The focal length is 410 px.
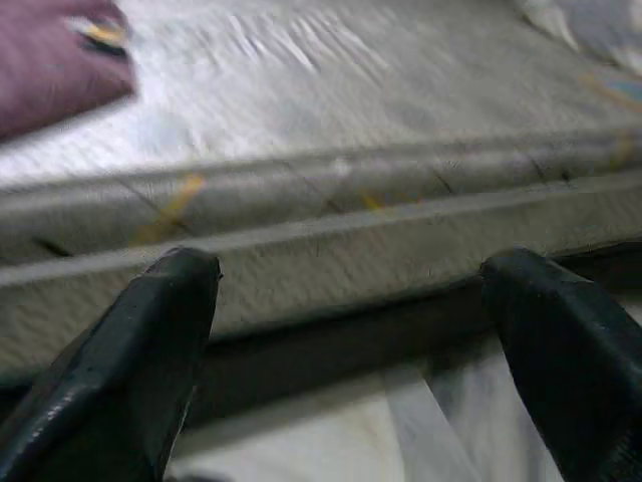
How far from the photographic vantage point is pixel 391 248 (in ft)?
1.642

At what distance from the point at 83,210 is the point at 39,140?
3.93 inches

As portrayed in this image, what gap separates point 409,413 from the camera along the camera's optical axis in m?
0.700

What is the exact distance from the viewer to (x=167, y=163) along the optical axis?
0.382m

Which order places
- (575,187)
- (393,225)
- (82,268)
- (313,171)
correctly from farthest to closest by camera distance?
1. (575,187)
2. (393,225)
3. (313,171)
4. (82,268)

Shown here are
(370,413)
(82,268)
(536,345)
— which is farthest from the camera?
(370,413)

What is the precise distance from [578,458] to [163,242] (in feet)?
1.182

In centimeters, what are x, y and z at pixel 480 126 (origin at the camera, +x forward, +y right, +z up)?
(54.4, 21.5, 14.6)

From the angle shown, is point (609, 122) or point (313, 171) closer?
point (313, 171)

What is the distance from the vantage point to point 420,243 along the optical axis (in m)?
0.514

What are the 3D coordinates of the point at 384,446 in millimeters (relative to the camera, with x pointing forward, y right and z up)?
(651, 103, -336)

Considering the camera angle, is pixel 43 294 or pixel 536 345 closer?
pixel 536 345

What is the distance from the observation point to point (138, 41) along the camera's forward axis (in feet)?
2.024

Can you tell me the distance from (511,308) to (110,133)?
16.74 inches

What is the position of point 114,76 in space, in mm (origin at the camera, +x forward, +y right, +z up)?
(457, -230, 178)

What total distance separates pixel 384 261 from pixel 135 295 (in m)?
0.459

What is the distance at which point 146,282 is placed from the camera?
0.240 ft

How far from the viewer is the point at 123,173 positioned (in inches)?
14.19

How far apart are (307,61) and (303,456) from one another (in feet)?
2.003

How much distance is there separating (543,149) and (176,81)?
485 millimetres

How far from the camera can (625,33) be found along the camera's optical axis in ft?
2.853

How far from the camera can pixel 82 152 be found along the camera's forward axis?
377 mm

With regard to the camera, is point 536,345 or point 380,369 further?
point 380,369
